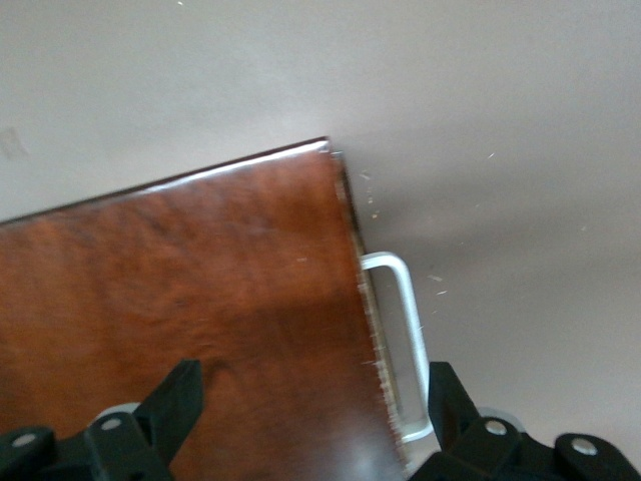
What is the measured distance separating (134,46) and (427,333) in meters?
0.449

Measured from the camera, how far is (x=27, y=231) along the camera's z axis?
0.720 ft

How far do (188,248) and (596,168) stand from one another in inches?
17.36

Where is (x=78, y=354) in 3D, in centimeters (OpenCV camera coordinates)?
(-15.2, 6.8, 23.9)

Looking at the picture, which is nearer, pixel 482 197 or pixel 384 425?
pixel 384 425

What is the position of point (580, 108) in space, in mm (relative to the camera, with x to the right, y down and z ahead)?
(275, -146, 411)

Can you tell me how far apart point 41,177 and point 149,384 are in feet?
0.993

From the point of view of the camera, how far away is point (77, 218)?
21.9cm

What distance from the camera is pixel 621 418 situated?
510mm

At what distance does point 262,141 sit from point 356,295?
240mm

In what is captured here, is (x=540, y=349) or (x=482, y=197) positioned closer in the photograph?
(x=482, y=197)

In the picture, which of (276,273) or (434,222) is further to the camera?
(434,222)

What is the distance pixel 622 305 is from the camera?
470mm

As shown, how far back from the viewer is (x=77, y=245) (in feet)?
0.730

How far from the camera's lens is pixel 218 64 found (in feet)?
1.285

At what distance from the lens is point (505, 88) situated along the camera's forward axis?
0.405 m

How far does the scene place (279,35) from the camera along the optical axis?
387mm
